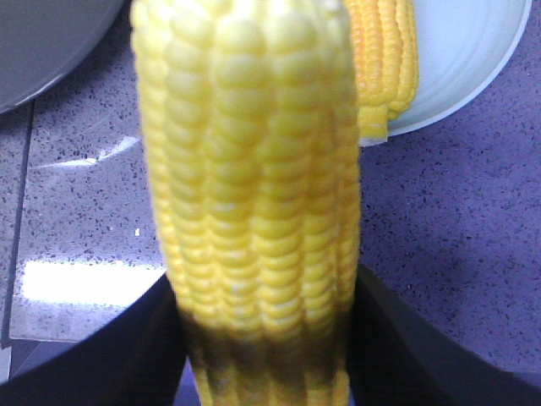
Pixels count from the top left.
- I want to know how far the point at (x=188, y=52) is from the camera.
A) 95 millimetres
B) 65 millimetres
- B
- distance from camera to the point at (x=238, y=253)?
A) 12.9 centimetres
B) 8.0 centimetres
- B
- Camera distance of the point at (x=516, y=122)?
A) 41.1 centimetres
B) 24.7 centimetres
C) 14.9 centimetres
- B
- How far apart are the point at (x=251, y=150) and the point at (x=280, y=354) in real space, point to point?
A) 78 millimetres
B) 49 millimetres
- B
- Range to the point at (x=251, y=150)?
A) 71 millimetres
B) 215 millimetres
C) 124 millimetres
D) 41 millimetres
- A
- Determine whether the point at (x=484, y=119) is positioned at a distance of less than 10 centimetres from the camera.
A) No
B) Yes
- A
